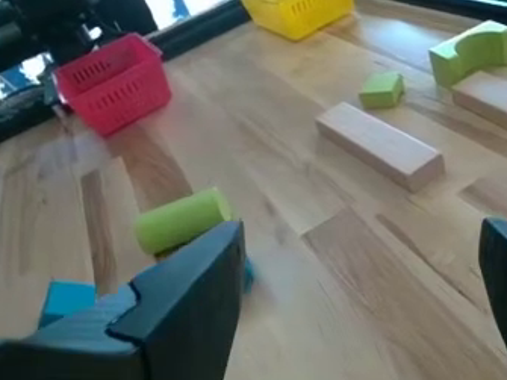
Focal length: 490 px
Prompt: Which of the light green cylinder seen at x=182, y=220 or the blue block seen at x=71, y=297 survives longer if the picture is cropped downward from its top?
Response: the blue block

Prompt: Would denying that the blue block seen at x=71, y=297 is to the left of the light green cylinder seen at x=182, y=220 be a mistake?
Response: yes

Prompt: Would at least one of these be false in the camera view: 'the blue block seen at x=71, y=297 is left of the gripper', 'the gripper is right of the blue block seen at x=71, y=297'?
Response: no

